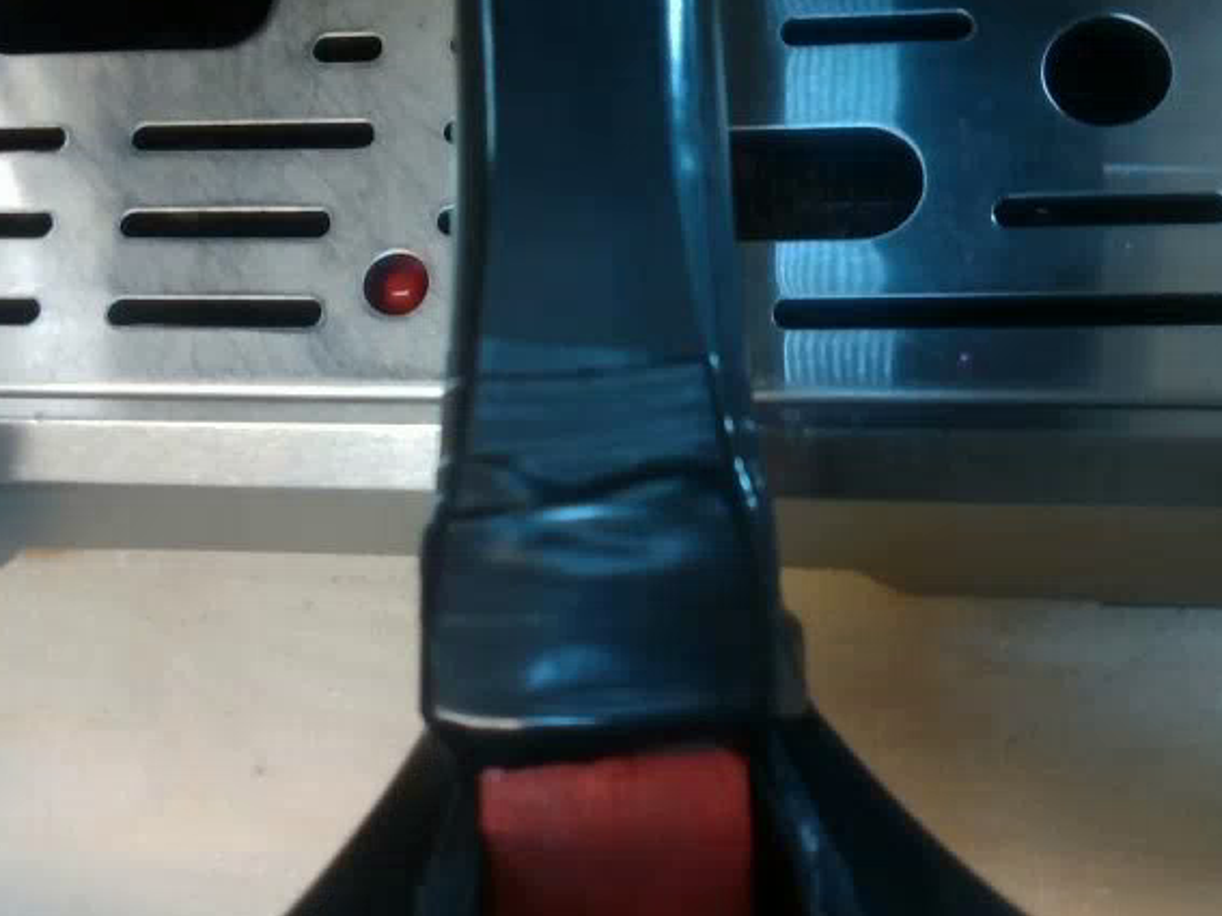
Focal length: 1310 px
> For the log: distance between the brushed-metal espresso machine near column 173, row 214 and the small red light near column 397, row 279? Measure in centimetres.
4.2 centimeters.
> need width of the small red light near column 397, row 279
Measure in centimetres.
1.1 centimeters.
> Guess how far the brushed-metal espresso machine near column 173, row 214 is from the lens. Measure in centimetres.
22.4 centimeters.
